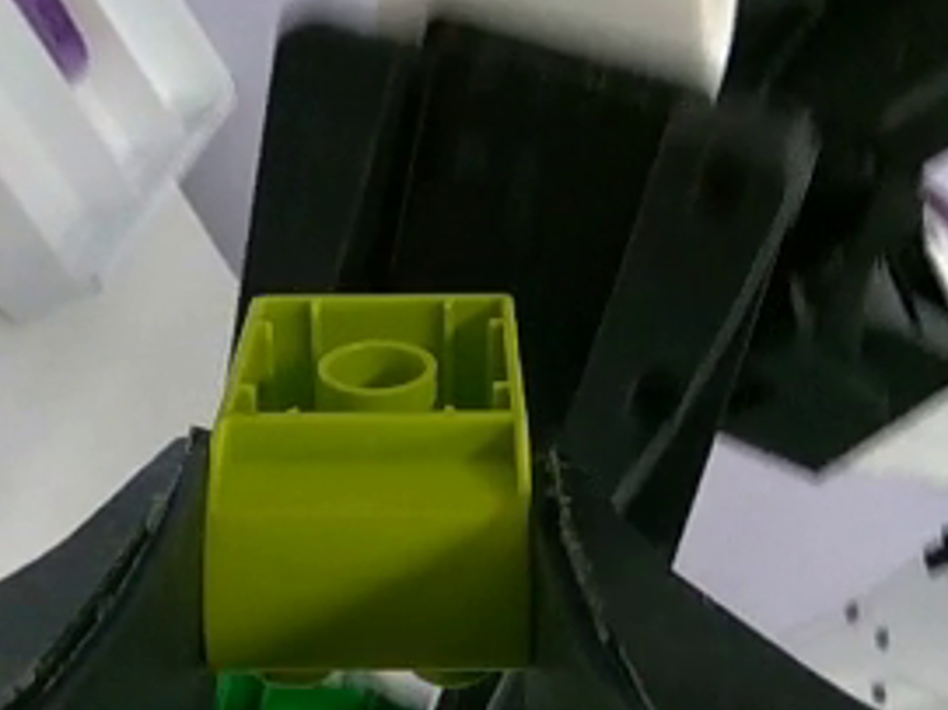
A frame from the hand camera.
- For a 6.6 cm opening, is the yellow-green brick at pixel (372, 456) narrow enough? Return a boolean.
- true
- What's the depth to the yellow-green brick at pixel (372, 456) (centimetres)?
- approx. 13.4 cm
